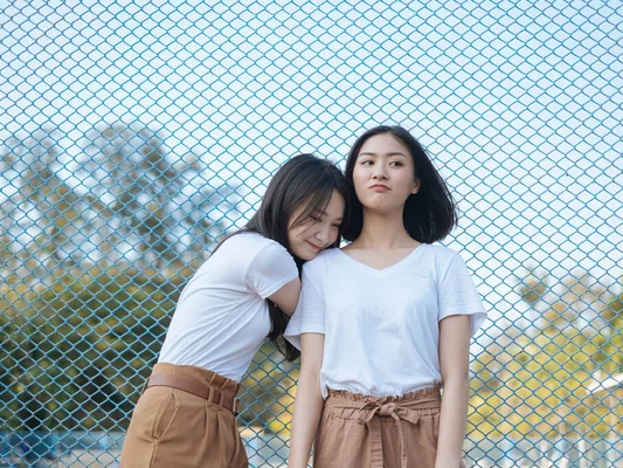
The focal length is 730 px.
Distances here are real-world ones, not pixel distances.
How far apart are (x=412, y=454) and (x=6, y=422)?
7.49 ft

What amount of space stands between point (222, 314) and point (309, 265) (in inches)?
14.5

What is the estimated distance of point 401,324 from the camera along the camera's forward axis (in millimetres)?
2298

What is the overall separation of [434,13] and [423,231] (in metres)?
1.07

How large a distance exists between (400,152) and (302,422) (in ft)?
3.16

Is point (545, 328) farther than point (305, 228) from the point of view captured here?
Yes

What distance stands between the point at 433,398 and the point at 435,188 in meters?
0.78

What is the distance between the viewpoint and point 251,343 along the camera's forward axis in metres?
2.37

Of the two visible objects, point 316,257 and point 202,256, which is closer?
point 316,257

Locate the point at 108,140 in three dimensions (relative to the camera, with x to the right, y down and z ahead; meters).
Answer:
(-1.02, -0.47, 3.69)

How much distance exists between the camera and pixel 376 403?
2.25 metres

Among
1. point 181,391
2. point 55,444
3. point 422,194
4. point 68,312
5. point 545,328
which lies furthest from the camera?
point 68,312

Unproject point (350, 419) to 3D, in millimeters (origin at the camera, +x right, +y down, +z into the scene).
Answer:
(120, 575, 2258)

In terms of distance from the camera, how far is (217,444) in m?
2.23

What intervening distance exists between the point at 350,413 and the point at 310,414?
139 millimetres

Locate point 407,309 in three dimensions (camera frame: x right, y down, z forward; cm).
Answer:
(30, 24, 230)

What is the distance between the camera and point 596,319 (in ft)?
10.7

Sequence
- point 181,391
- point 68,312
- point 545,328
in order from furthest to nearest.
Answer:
point 68,312, point 545,328, point 181,391

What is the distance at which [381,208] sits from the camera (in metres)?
2.48

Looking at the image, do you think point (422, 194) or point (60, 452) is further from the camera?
point (60, 452)

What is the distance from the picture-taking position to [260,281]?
231 centimetres

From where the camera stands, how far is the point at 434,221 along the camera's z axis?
2.74m

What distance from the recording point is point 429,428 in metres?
2.24
